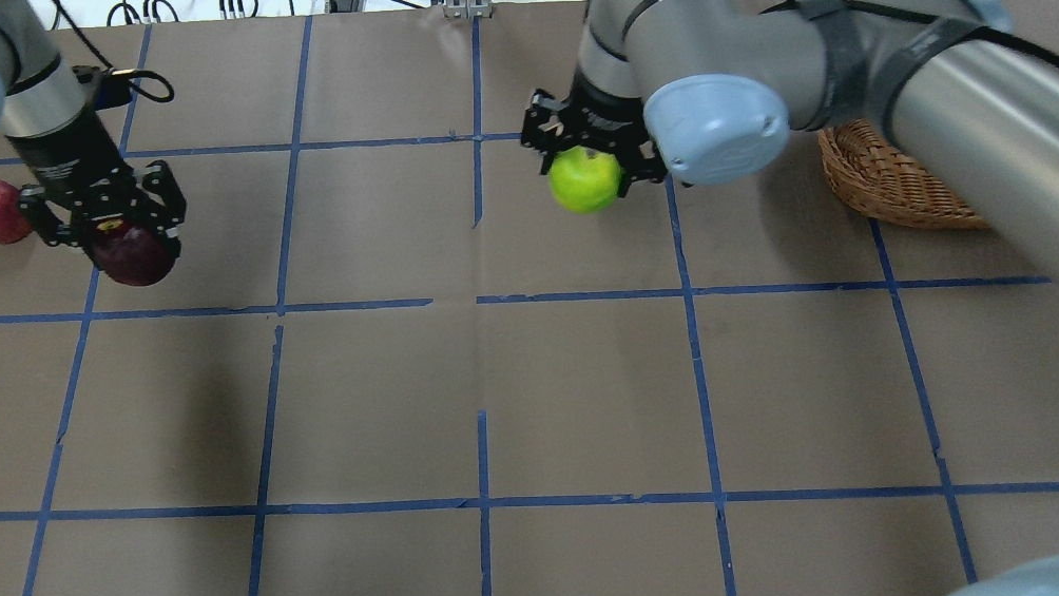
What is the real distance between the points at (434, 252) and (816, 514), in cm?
51.5
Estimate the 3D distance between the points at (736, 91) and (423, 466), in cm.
52.0
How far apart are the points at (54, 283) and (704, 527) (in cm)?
82.3
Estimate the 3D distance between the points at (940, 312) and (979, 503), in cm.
21.5
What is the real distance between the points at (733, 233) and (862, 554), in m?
0.383
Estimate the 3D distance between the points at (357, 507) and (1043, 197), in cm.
64.8
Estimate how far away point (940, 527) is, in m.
0.749
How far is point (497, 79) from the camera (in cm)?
102.4
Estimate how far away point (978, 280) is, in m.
0.863
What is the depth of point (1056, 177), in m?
0.337
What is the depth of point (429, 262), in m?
0.909
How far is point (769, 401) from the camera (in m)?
0.815
